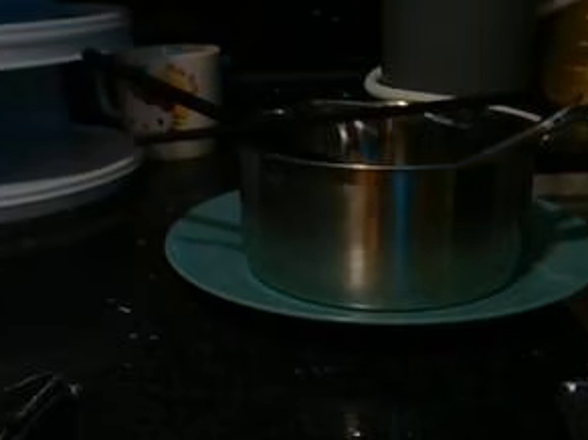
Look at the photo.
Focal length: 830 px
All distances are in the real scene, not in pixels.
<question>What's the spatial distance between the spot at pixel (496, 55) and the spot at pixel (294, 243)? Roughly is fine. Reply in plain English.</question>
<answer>The 3D distance between the spot at pixel (496, 55) and the spot at pixel (294, 243) comes to 0.30 meters.</answer>
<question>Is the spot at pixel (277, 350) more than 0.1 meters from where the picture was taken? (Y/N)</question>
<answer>Y</answer>
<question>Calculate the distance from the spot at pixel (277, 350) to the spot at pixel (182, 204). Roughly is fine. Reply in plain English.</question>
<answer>The spot at pixel (182, 204) lies at a distance from the spot at pixel (277, 350) of about 0.22 meters.</answer>
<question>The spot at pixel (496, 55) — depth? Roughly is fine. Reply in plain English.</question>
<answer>In this image, the depth of the spot at pixel (496, 55) is roughly 0.60 meters.</answer>
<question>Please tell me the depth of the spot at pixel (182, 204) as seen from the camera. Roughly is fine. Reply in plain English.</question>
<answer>Along the camera's viewing axis, the spot at pixel (182, 204) is 0.53 meters out.</answer>
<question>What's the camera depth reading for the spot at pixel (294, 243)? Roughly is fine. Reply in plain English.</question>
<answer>From the viewpoint of this photo, the spot at pixel (294, 243) is 0.37 meters away.</answer>
